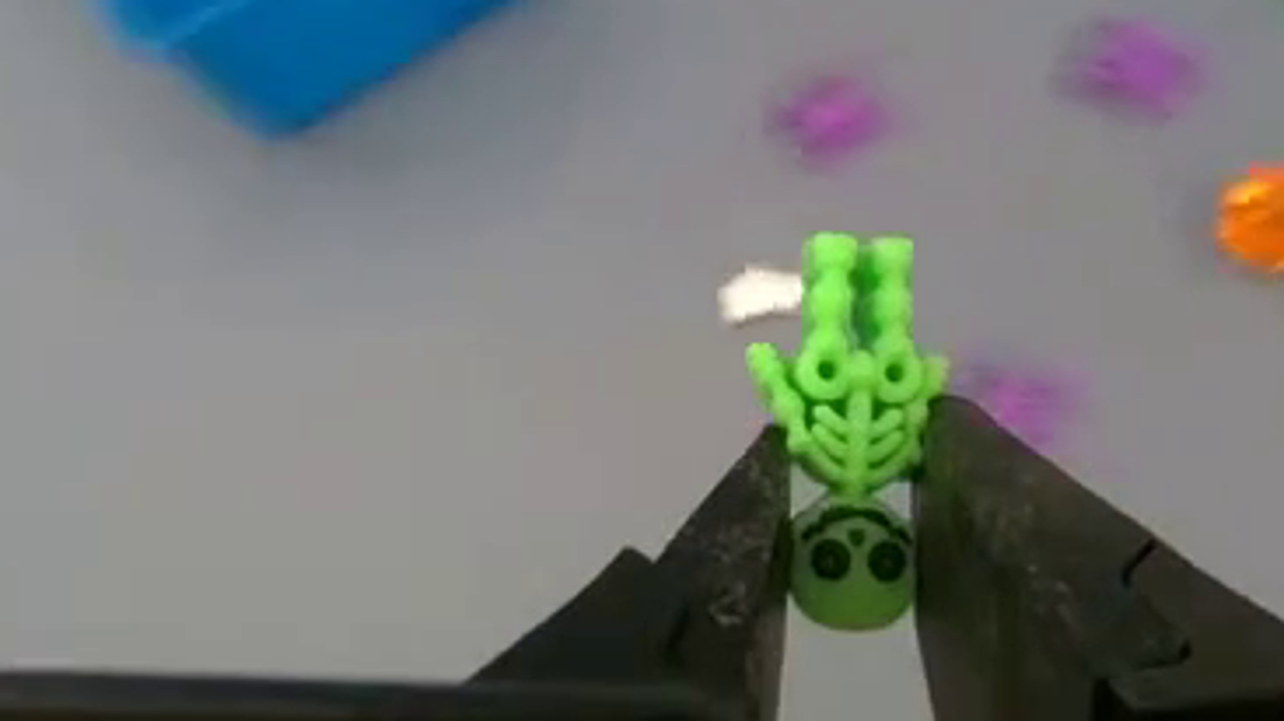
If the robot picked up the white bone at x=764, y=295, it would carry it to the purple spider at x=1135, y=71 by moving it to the right in the frame.
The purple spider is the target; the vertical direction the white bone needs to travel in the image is up.
